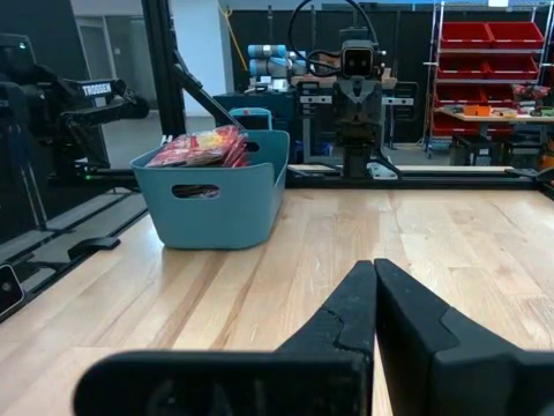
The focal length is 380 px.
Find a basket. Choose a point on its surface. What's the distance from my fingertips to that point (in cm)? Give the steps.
Where the fingertips would meet: at (370, 274), depth ≈ 10.9 cm
Basket: at (518, 35), depth ≈ 367.1 cm
Forward = object depth - fingertip depth = 367.1 - 10.9 = 356.2 cm
Right of the fingertips ≈ 181.4 cm
Down from the fingertips ≈ -175.3 cm
Total distance = sqrt(forward^2 + right^2 + down^2) = sqrt(356.2^2 + 181.4^2 + (-175.3)^2) = 436.5 cm
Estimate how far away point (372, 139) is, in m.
0.720
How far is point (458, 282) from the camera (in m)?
0.430
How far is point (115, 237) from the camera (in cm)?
54.4
